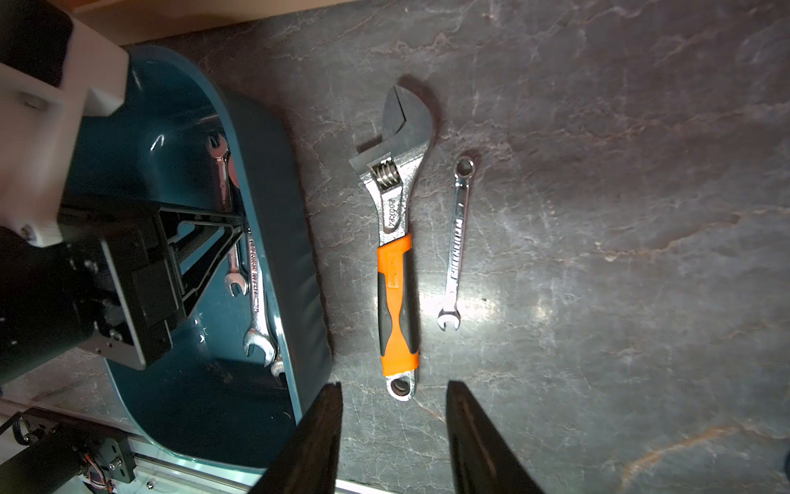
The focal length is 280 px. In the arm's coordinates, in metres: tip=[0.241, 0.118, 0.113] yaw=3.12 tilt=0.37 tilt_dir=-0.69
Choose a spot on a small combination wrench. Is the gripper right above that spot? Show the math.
Small combination wrench: at (448, 318)
Spot straight below the gripper: (436, 284)
Error right in the picture ~ 0.010 m
Error up in the picture ~ -0.022 m
Picture right, in the arm's axes = (cos(yaw), sin(yaw)) = (cos(3.12), sin(3.12)) = (-1.000, 0.022)
Picture up, in the arm's axes = (-sin(yaw), cos(yaw)) = (-0.022, -1.000)
Move = error right * picture right + error up * picture up = 0.010 * (-1.000, 0.022) + (-0.022) * (-0.022, -1.000) = (-0.010, 0.022) m
Goal = tip + move = (0.241, 0.118) + (-0.010, 0.022) = (0.231, 0.140) m
Length of the move = sqrt((-0.010)**2 + 0.022**2) = 0.024 m
Lined up (within 0.02 m)? 0.024 >= 0.02, so no
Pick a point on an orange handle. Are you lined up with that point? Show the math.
Orange handle: at (399, 342)
Spot straight below the gripper: (436, 284)
Error right in the picture ~ -0.022 m
Error up in the picture ~ -0.038 m
Picture right, in the arm's axes = (cos(yaw), sin(yaw)) = (cos(3.12), sin(3.12)) = (-1.000, 0.022)
Picture up, in the arm's axes = (-sin(yaw), cos(yaw)) = (-0.022, -1.000)
Move = error right * picture right + error up * picture up = -0.022 * (-1.000, 0.022) + (-0.038) * (-0.022, -1.000) = (0.023, 0.038) m
Goal = tip + move = (0.241, 0.118) + (0.023, 0.038) = (0.264, 0.156) m
Length of the move = sqrt(0.023**2 + 0.038**2) = 0.044 m
Lined up (within 0.02 m)? 0.044 >= 0.02, so no
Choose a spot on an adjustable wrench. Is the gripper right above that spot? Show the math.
Adjustable wrench: at (388, 165)
Spot straight below the gripper: (436, 284)
Error right in the picture ~ -0.031 m
Error up in the picture ~ 0.074 m
Picture right, in the arm's axes = (cos(yaw), sin(yaw)) = (cos(3.12), sin(3.12)) = (-1.000, 0.022)
Picture up, in the arm's axes = (-sin(yaw), cos(yaw)) = (-0.022, -1.000)
Move = error right * picture right + error up * picture up = -0.031 * (-1.000, 0.022) + 0.074 * (-0.022, -1.000) = (0.029, -0.075) m
Goal = tip + move = (0.241, 0.118) + (0.029, -0.075) = (0.270, 0.043) m
Length of the move = sqrt(0.029**2 + (-0.075)**2) = 0.080 m
Lined up (within 0.02 m)? 0.080 >= 0.02, so no
